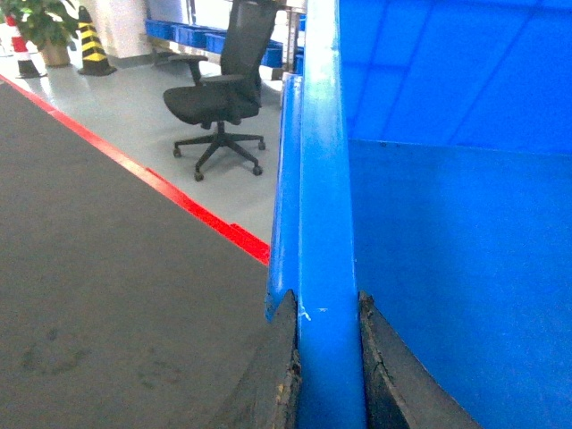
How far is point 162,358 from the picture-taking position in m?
0.410

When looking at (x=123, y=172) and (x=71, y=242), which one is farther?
(x=123, y=172)

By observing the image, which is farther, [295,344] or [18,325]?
[18,325]

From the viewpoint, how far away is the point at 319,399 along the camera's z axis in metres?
0.077

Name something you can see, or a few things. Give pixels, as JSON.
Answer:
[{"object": "plant", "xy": [40, 22]}, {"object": "black office chair", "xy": [219, 98]}, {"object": "striped cone", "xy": [89, 40]}]

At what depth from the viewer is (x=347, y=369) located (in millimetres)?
81

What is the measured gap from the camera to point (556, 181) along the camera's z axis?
314mm

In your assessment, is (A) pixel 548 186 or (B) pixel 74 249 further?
(B) pixel 74 249

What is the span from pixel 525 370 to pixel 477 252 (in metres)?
0.087

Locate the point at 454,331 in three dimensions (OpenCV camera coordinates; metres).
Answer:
(0.110, 0.075, 0.250)

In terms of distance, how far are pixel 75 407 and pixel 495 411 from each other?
0.378 meters

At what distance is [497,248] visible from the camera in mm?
284

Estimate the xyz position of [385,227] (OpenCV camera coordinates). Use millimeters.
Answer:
(72, 3, 290)

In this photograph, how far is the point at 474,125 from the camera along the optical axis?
30.8 centimetres

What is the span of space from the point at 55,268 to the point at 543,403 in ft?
1.898

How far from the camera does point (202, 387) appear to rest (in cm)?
38.7

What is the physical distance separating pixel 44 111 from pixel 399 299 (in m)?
1.082

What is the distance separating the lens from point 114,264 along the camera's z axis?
531mm
